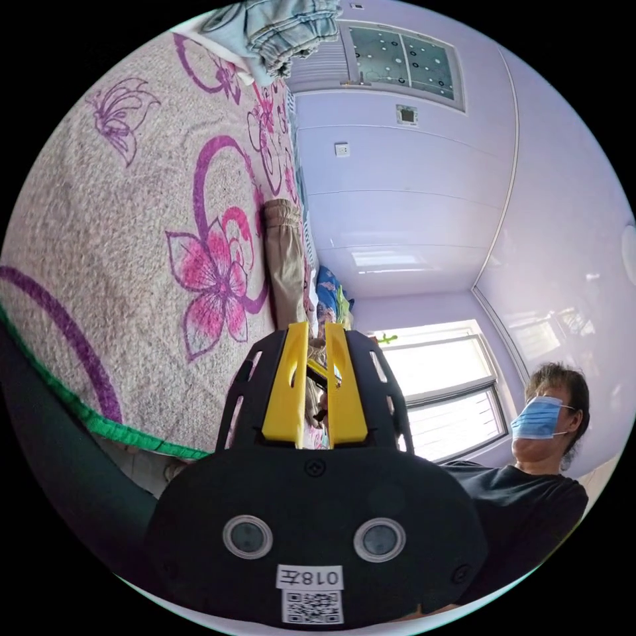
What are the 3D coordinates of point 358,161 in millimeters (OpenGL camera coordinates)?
(314, 1328, -1163)

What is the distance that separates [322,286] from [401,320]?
1.145m

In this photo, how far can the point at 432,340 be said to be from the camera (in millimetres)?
2055

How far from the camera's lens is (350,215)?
5.084ft

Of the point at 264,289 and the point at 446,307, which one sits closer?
the point at 264,289

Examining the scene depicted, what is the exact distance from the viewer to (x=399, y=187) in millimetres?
1314

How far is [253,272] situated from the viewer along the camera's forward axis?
0.277 m

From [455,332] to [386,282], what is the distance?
1145 millimetres

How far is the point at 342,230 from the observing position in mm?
1668

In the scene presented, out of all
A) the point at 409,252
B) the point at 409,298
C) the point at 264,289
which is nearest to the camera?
the point at 264,289

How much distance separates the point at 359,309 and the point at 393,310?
44.5 centimetres

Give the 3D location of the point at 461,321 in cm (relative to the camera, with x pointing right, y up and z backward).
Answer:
(187.2, 4.5, -205.5)

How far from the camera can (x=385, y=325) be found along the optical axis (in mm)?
2157

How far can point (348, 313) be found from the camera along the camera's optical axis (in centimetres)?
197.3

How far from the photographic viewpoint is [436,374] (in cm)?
180.8

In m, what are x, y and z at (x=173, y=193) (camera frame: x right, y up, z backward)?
(-0.113, 0.102, -0.096)

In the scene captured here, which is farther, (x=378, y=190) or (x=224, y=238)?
(x=378, y=190)

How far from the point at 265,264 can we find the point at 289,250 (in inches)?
2.12

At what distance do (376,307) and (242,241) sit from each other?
7.350ft

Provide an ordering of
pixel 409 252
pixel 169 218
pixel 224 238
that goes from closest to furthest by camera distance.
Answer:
pixel 169 218 → pixel 224 238 → pixel 409 252

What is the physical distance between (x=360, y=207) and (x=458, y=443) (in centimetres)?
270.8

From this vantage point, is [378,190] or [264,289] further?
[378,190]

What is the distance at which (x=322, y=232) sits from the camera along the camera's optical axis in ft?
5.496
